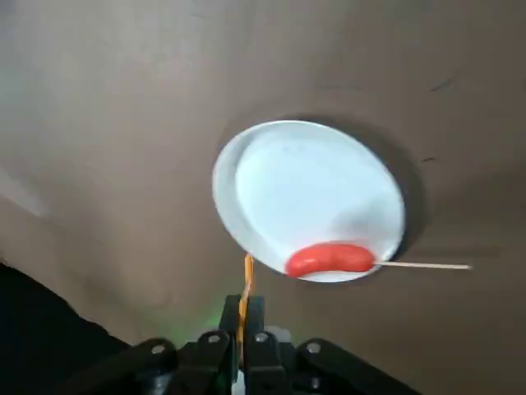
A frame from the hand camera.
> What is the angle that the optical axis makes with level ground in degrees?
49 deg
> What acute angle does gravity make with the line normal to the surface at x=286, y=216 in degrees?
2 deg
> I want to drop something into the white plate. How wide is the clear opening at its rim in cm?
17 cm
